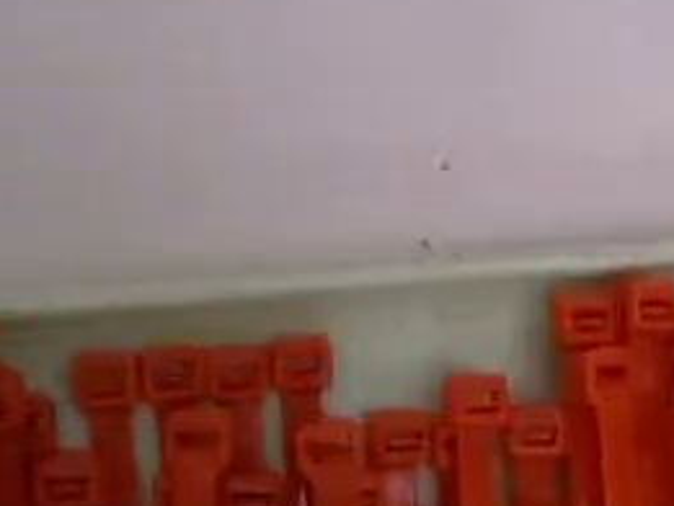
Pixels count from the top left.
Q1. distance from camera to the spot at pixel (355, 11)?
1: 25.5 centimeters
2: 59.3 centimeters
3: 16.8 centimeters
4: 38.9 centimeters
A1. 3

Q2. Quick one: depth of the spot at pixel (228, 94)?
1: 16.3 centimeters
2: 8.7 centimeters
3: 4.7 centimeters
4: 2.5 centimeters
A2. 1

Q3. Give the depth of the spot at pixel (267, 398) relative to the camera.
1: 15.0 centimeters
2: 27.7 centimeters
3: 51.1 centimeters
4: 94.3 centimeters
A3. 1

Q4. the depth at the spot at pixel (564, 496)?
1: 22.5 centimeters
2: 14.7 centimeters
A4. 2

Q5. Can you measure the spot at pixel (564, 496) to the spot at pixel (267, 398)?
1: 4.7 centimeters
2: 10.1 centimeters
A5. 1

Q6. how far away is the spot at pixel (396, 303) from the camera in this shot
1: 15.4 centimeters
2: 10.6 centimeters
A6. 1

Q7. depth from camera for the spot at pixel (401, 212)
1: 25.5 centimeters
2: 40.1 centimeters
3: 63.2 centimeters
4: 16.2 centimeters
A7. 4

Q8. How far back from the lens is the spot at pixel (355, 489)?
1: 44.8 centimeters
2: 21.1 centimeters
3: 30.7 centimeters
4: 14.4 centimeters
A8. 4

